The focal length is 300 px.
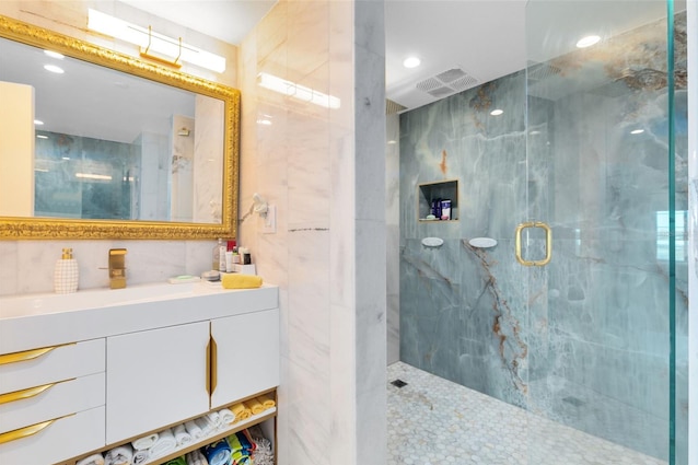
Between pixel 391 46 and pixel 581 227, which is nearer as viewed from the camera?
pixel 581 227

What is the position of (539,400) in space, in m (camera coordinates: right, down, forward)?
(1.04, 0.91, 1.65)

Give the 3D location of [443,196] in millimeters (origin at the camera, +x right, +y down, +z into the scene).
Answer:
(841, -320, 2706)

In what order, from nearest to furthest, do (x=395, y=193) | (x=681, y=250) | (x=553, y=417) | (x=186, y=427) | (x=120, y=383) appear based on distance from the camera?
(x=681, y=250)
(x=120, y=383)
(x=186, y=427)
(x=553, y=417)
(x=395, y=193)

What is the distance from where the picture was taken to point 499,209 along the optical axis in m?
2.24

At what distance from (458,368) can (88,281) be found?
2483 mm

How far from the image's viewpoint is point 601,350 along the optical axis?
1.38 m

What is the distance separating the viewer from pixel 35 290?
1.29 m

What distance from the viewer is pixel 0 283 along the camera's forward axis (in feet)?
4.00

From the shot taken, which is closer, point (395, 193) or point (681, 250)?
point (681, 250)

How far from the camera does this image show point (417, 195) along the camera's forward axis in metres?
2.77

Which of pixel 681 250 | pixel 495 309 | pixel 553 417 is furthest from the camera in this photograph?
pixel 495 309

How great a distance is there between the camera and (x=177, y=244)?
5.46 feet

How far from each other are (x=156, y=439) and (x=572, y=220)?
199 centimetres

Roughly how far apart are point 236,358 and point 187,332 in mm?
245

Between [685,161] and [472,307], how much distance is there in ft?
6.35

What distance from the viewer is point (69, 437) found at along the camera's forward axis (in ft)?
3.16

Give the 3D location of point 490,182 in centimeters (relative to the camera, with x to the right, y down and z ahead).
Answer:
(106, -38, 229)

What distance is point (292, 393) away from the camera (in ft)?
4.46

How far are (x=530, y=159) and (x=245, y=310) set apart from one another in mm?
1655

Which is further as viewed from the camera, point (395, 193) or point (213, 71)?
point (395, 193)

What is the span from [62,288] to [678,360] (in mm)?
2047

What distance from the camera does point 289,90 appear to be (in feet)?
4.69
